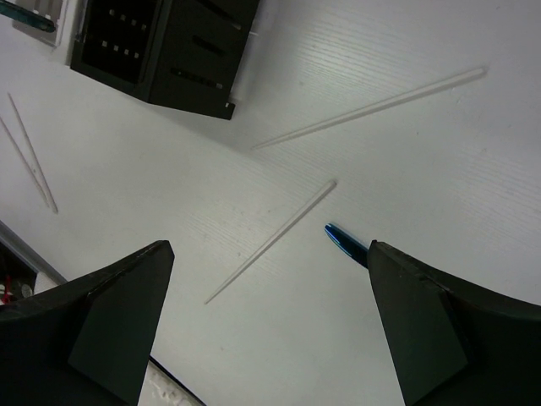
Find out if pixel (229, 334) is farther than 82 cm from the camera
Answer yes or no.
no

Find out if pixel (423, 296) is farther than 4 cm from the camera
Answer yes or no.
yes

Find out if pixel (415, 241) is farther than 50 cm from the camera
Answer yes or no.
no

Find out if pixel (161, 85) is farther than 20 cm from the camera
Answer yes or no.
yes

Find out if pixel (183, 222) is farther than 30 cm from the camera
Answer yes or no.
yes

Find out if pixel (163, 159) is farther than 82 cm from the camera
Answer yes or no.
no

